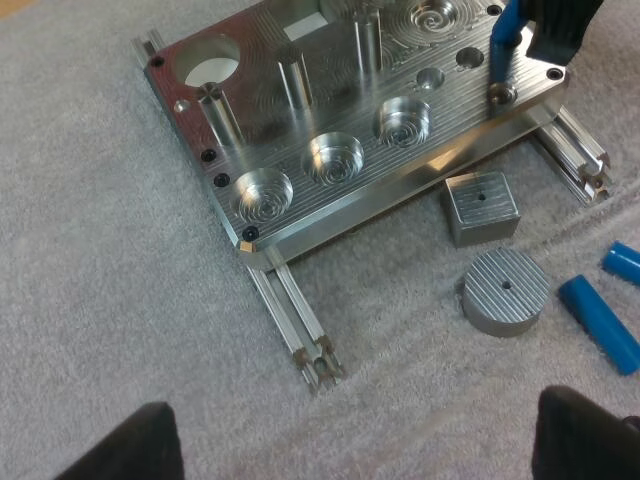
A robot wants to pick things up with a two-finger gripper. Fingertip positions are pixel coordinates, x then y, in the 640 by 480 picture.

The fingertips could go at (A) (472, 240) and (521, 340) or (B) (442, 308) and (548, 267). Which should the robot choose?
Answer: B

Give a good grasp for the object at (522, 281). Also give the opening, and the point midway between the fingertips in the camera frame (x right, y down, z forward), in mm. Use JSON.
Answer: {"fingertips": [[448, 277], [556, 318]], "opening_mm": 70, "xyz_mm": [108, 30, 391]}

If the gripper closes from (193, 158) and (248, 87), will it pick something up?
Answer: Yes

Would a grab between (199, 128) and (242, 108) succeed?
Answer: Yes

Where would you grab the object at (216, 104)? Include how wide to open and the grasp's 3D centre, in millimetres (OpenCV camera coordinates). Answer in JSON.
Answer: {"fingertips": [[195, 133], [248, 109]], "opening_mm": 38, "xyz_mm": [-72, -84, 396]}

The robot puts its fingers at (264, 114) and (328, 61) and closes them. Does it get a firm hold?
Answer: Yes

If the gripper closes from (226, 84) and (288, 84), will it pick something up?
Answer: No

